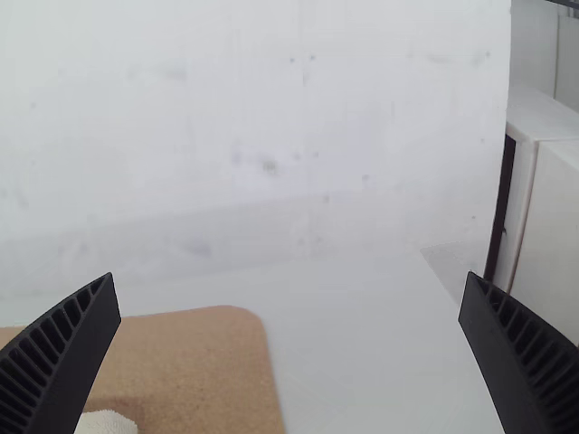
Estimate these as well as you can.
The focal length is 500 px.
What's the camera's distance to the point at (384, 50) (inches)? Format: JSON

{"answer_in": 27.1}

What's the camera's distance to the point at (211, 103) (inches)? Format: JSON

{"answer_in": 27.3}

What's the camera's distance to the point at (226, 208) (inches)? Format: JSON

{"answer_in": 30.9}

